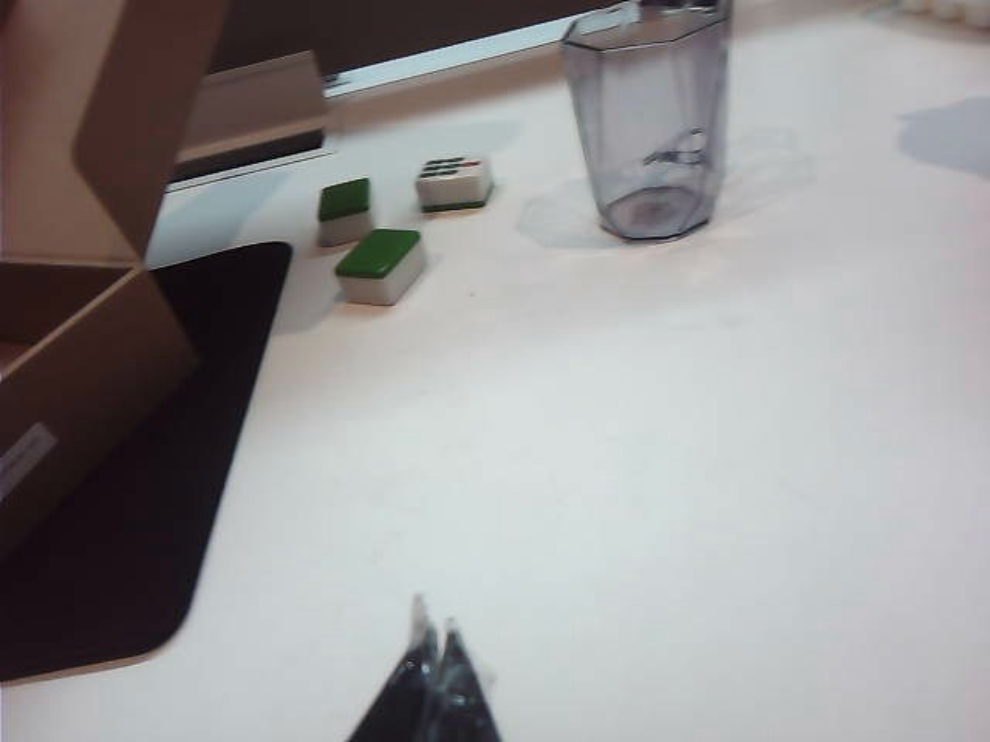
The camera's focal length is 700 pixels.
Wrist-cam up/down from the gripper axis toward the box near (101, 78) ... up
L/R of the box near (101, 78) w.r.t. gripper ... left
